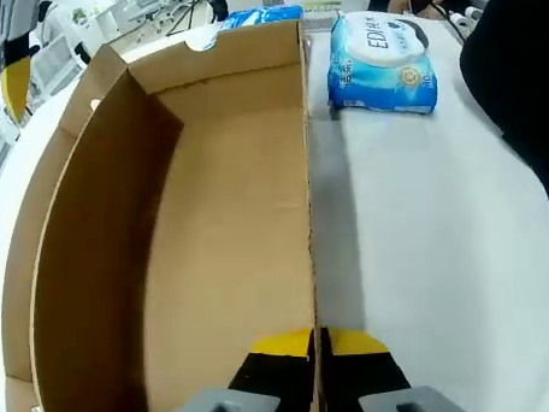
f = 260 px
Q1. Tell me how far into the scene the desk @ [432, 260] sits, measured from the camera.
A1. It's roughly 14.4 centimeters from the lens.

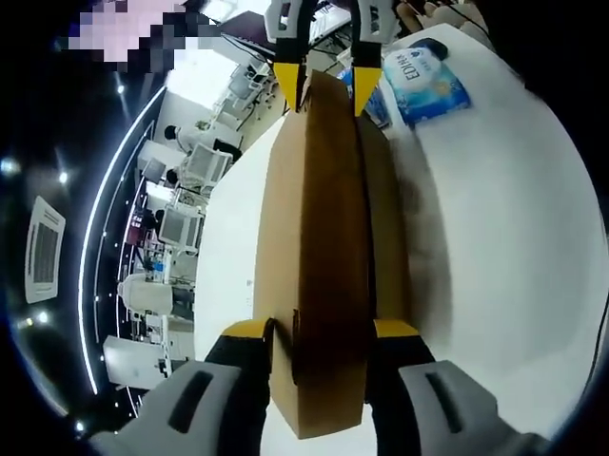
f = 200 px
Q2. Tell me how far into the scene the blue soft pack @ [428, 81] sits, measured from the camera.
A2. It's roughly 15.7 centimeters from the lens.

